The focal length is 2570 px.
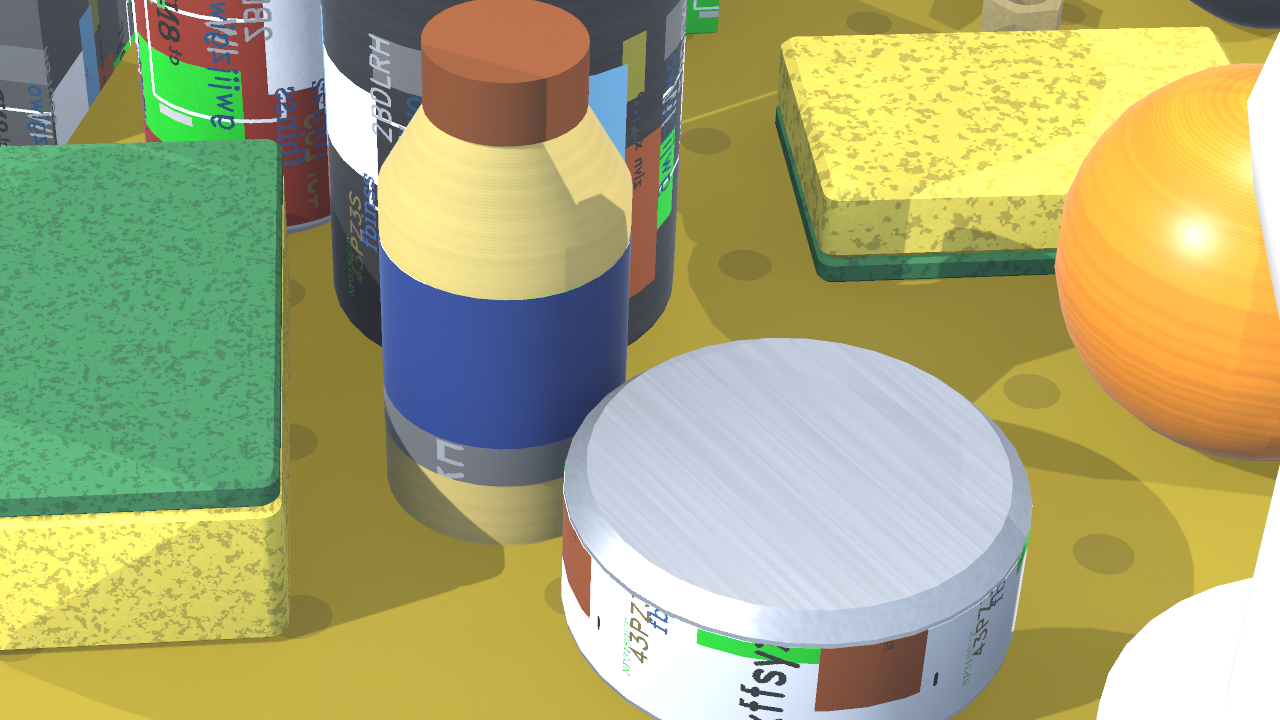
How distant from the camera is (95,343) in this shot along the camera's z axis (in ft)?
1.57

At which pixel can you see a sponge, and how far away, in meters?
[957,140], 0.573 meters

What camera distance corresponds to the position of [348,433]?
1.712ft

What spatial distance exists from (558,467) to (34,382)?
9.8cm

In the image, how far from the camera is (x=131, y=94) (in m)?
0.62

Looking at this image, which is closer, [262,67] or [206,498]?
[206,498]

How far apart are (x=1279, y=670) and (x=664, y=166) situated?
18.7 centimetres

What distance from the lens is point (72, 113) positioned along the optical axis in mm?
605

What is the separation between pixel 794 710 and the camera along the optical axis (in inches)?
17.38

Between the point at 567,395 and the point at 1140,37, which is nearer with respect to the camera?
the point at 567,395

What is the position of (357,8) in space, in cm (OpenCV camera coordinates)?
(-5.4, -6.7, 49.3)

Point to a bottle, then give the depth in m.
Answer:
[499,272], 0.457 m

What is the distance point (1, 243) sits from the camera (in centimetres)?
50.4

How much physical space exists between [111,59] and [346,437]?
0.15 metres

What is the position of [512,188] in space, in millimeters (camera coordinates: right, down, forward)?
(-23, -30, 453)

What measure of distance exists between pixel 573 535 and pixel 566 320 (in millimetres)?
40

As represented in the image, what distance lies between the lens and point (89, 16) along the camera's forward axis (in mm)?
608

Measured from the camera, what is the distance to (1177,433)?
505mm

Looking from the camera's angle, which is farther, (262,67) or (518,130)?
(262,67)
